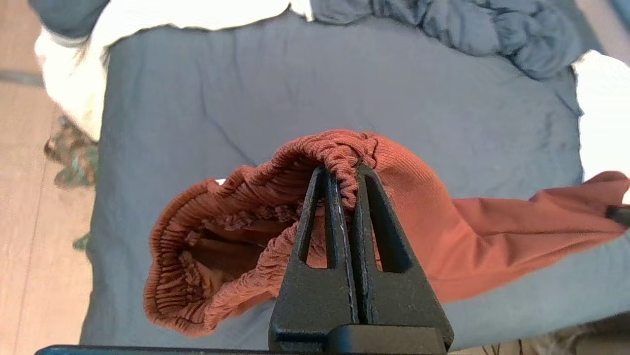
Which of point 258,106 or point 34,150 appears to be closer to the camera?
point 258,106

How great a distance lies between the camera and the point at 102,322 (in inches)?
19.41

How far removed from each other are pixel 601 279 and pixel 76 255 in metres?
1.541

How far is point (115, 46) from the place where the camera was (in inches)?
26.71

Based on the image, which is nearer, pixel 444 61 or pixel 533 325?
pixel 533 325

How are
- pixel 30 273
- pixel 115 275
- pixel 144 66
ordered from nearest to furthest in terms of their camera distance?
pixel 115 275 < pixel 144 66 < pixel 30 273

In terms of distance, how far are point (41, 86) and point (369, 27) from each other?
1.162 metres

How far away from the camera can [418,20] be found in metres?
0.992

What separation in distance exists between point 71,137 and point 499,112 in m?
1.426

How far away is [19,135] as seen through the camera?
1050 millimetres

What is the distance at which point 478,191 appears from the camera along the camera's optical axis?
84.1cm

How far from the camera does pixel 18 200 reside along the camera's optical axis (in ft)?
3.261

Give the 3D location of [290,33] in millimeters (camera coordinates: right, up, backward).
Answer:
(-64, 382, -824)

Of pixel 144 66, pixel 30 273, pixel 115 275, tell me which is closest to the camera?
pixel 115 275

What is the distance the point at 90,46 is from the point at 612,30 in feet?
6.695

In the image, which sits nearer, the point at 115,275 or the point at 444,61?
the point at 115,275

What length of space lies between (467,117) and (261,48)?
2.050 feet

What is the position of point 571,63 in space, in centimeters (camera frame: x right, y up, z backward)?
(93.1, 43.1, -115.2)

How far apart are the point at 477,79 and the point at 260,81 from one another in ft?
2.408

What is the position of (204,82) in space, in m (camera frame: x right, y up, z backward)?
(-0.237, 0.216, -0.690)

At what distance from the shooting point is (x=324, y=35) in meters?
0.863

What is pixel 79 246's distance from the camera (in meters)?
1.009

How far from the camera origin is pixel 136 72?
653 mm
